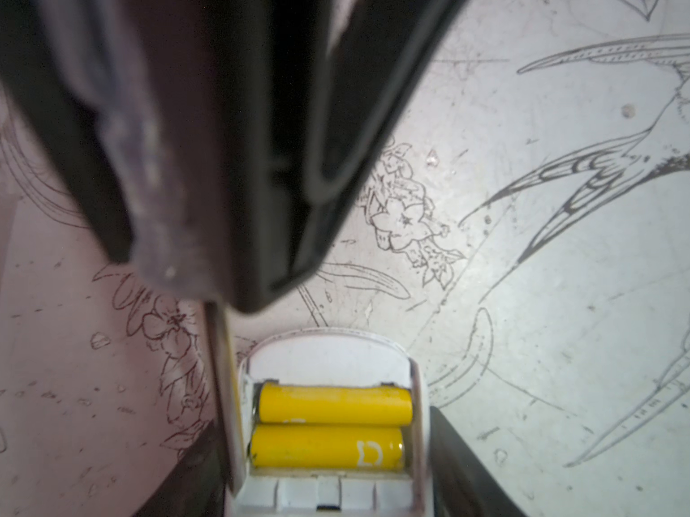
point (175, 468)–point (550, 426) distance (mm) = 110
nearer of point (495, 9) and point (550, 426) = point (550, 426)
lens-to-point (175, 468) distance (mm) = 63
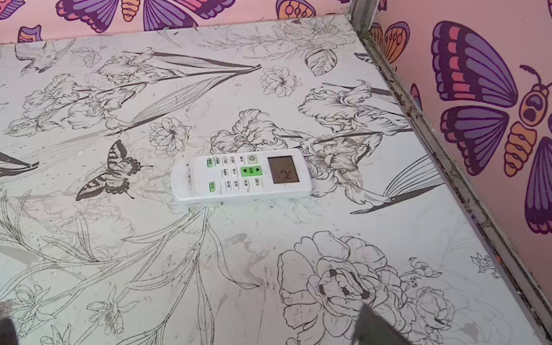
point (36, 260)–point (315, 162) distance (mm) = 316
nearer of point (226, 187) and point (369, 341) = point (369, 341)
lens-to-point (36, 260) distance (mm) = 301
